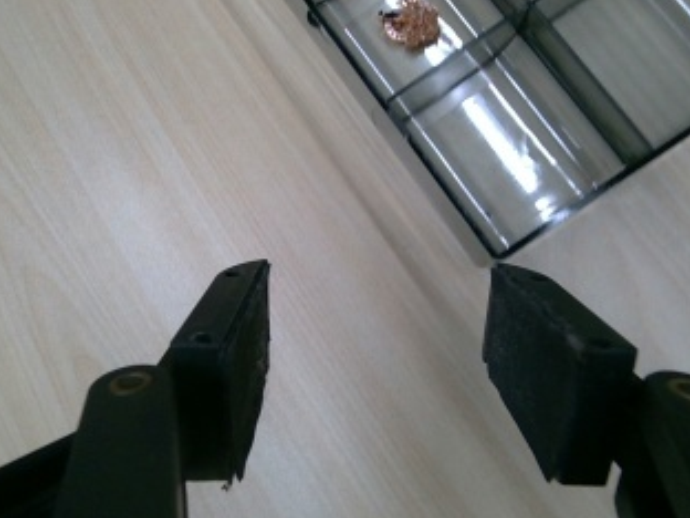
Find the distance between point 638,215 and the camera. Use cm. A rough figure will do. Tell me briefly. The distance from the camera to point 638,215 is 17 cm.
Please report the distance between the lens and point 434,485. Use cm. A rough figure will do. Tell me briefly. The camera is separated from point 434,485 by 17 cm.
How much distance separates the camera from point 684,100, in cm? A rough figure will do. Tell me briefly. Point 684,100 is at a depth of 17 cm.
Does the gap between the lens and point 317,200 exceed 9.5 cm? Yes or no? Yes.
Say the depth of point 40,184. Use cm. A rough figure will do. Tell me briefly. Point 40,184 appears at a camera distance of 20 cm.
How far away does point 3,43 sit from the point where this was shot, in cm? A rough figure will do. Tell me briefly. In camera coordinates, point 3,43 has a depth of 21 cm.
